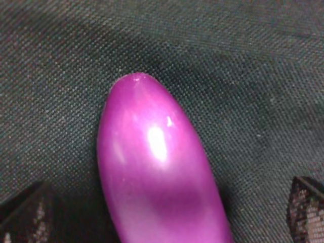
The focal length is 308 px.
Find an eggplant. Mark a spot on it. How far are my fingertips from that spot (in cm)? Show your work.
Where the fingertips would meet: at (169, 199), depth: about 12.0 cm
Eggplant: at (157, 172), depth: about 12.0 cm
Forward = object depth - fingertip depth = 12.0 - 12.0 = 0.0 cm
Right of the fingertips: about -0.5 cm
Down from the fingertips: about -1.0 cm
Straight-line distance = sqrt(forward^2 + right^2 + down^2) = sqrt(0.0^2 + (-0.5)^2 + (-1.0)^2) = 1.1 cm
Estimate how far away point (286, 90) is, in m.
0.159
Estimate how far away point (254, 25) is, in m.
0.152
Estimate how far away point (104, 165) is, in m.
0.129
